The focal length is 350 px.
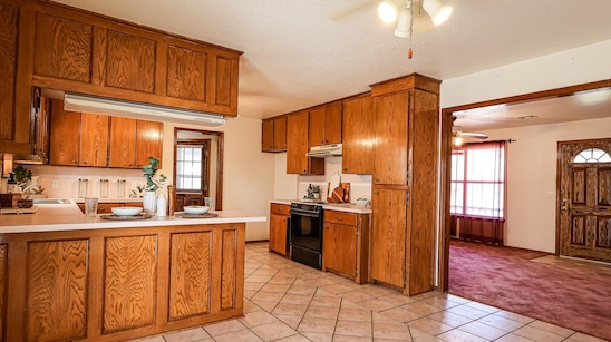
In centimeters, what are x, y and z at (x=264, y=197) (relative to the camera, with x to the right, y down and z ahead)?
(-80, 53, 693)

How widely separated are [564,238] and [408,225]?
4287 millimetres

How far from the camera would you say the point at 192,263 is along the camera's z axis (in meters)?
2.83

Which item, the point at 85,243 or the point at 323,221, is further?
the point at 323,221

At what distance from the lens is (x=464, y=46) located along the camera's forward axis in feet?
9.94

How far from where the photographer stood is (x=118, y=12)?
2.66 m

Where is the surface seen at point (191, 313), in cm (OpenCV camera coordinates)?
(-92, 115, 281)

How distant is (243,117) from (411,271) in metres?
4.29

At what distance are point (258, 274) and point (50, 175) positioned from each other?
3.30m

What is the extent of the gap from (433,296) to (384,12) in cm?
307

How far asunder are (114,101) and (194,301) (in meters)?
1.70

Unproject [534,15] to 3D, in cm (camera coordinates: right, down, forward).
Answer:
(160, -109, 245)

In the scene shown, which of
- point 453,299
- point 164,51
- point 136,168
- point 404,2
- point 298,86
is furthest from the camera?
point 136,168

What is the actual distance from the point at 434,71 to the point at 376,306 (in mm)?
2520

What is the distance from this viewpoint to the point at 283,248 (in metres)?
5.55

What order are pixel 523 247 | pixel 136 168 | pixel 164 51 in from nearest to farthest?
pixel 164 51 → pixel 136 168 → pixel 523 247

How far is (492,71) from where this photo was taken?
3.60m

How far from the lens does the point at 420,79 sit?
12.7ft

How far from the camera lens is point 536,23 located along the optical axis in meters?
2.57

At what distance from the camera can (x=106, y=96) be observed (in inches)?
107

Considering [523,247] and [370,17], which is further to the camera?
[523,247]

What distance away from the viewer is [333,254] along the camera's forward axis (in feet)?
15.0

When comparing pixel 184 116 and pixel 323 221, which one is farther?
pixel 323 221
